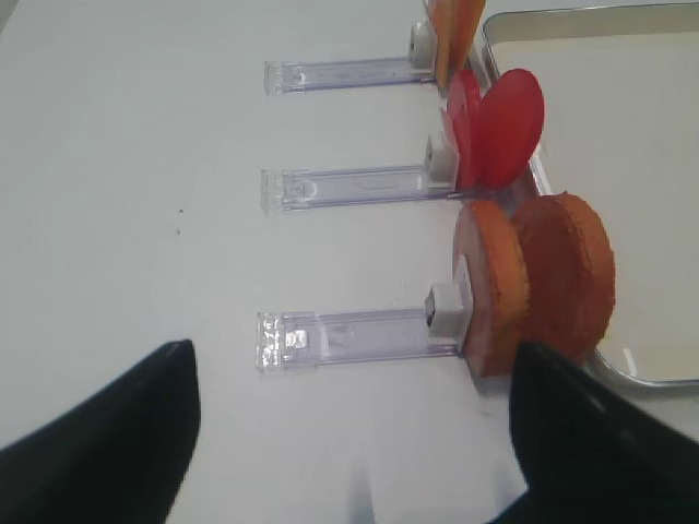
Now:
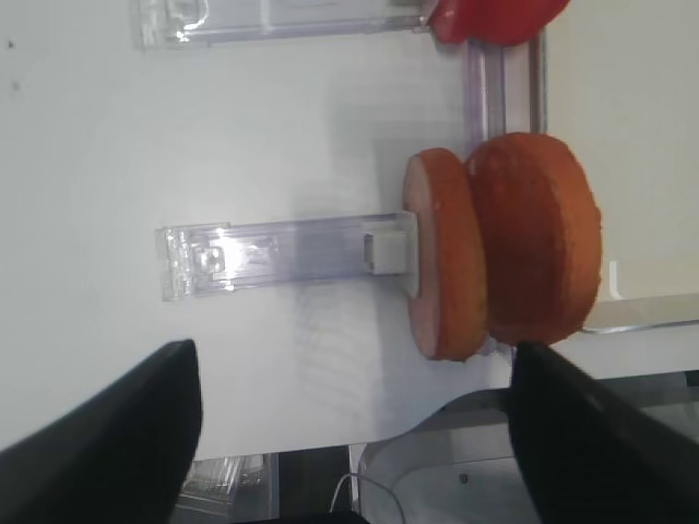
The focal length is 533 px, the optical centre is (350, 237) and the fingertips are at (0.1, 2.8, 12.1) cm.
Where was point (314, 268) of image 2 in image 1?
[383, 348]
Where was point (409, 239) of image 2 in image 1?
[462, 285]
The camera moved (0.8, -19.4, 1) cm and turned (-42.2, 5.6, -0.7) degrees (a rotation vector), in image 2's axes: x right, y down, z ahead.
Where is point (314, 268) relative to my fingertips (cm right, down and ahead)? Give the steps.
Same point in image 1: (383, 348)
Lens distortion: small
With the camera's turn undone = (383, 348) rotated by (42.2, -5.6, 0.7) degrees = (330, -76)
Disparity in y = -76 − 268 = -344 px
Pixels from centre = -76 − 237 = -313 px
Depth = (focal length × move down − pixels from centre × move ahead) ÷ disparity = (533 × (-19.4) − (-313) × 1) ÷ (-344) = (-10340.2 − (-313)) ÷ (-344) = -10027.2 ÷ (-344) = 29.1 cm
Right of the camera = (x − centre x) × depth ÷ focal length = (314 − 350) × 29.1 ÷ 533 = -2.0 cm
Down from the camera = (y − centre y) × depth ÷ focal length = (268 − 237) × 29.1 ÷ 533 = 1.7 cm
Offset = (right, down, depth) − fingertips = (-2.0, 1.7, 29.1) − (0.1, 2.8, 12.1) = (-2.1, -1.1, 17.0) cm
Between the fingers? no
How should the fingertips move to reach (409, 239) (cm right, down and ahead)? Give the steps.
Same point in image 1: (462, 285)
Lens distortion: small
With the camera's turn undone = (462, 285) rotated by (42.2, -5.6, 0.7) degrees = (429, -161)
Disparity in y = -161 − 239 = -400 px
Pixels from centre = -161 − 237 = -398 px
Depth = (focal length × move down − pixels from centre × move ahead) ÷ disparity = (533 × (-19.4) − (-398) × 1) ÷ (-400) = (-10340.2 − (-398)) ÷ (-400) = -9942.2 ÷ (-400) = 24.9 cm
Right of the camera = (x − centre x) × depth ÷ focal length = (409 − 350) × 24.9 ÷ 533 = 2.8 cm
Down from the camera = (y − centre y) × depth ÷ focal length = (239 − 237) × 24.9 ÷ 533 = 0.1 cm
Offset = (right, down, depth) − fingertips = (2.8, 0.1, 24.9) − (0.1, 2.8, 12.1) = (2.7, -2.7, 12.8) cm
Between the fingers? no
